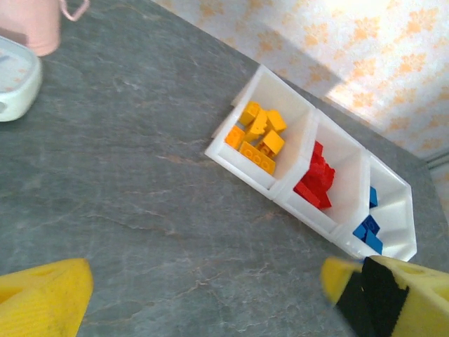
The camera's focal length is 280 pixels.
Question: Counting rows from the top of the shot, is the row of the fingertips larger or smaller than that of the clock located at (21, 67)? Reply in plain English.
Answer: The row number is larger for the fingertips.

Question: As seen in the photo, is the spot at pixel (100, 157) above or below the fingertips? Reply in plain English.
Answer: In the photo, the spot at pixel (100, 157) is above the fingertips.

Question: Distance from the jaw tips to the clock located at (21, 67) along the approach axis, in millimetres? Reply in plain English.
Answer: The axial distance from the jaws to the clock located at (21, 67) is 240 mm.

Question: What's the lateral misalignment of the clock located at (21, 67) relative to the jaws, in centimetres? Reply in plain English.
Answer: The left/right displacement of the clock located at (21, 67) relative to the tool tip is 21.9 cm left.

